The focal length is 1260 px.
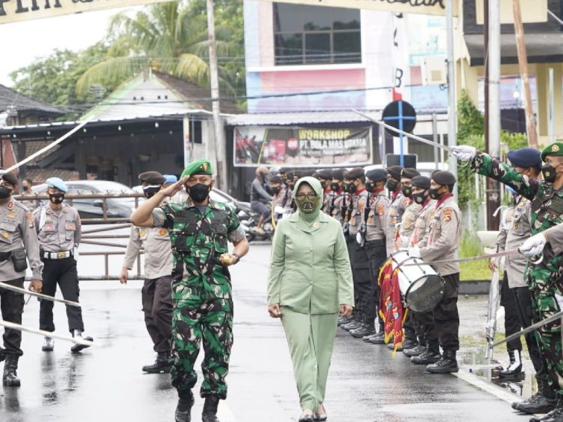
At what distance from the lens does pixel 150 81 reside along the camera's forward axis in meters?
49.9

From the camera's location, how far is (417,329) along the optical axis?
14316 mm

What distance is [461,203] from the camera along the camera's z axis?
82.5ft

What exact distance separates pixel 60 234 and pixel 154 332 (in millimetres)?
2128

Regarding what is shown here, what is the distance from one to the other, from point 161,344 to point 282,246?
3.44 meters

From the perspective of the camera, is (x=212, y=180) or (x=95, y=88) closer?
(x=212, y=180)

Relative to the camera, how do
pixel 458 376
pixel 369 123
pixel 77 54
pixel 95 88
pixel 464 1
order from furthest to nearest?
pixel 77 54 > pixel 95 88 > pixel 369 123 > pixel 464 1 > pixel 458 376

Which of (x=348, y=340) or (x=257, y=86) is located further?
(x=257, y=86)

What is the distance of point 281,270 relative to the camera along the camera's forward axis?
10378mm

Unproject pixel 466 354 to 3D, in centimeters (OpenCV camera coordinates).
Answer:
(209, 162, 1425)

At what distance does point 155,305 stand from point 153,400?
83.1 inches

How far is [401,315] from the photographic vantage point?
13483 millimetres

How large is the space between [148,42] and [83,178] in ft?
22.0

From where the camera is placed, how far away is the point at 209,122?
4682cm

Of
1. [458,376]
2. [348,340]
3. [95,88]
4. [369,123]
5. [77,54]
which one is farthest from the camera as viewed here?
[77,54]

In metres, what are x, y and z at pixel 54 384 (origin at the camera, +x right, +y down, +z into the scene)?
(-2.26, 1.72, 12.53)

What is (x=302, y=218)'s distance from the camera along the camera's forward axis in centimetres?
1040

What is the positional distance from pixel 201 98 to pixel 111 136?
4625 mm

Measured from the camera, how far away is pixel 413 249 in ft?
42.8

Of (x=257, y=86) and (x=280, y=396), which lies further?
(x=257, y=86)

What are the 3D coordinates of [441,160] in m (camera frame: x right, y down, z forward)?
(4.78, -1.51, 37.73)

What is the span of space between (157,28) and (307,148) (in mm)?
9635
